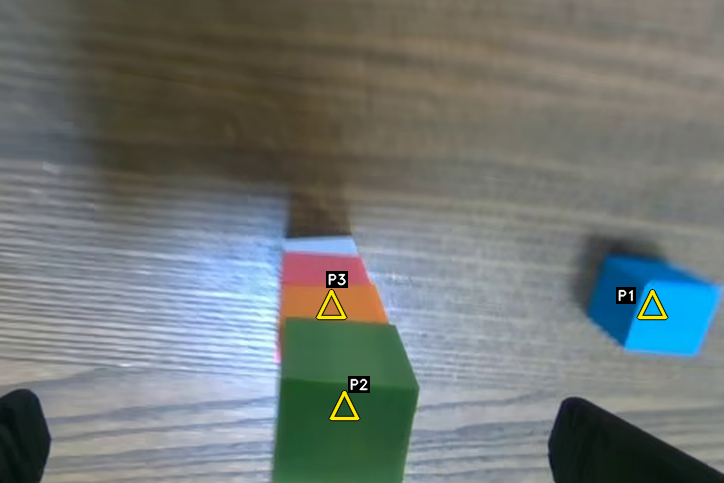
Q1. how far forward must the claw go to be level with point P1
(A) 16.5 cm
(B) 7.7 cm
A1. B

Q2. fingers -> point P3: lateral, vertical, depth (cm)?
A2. 0.8 cm to the right; 0.3 cm up; 3.7 cm forward

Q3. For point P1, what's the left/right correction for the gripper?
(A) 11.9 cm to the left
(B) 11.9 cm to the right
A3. B

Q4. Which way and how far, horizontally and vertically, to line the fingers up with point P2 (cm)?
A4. 0.9 cm to the right; 0.5 cm up

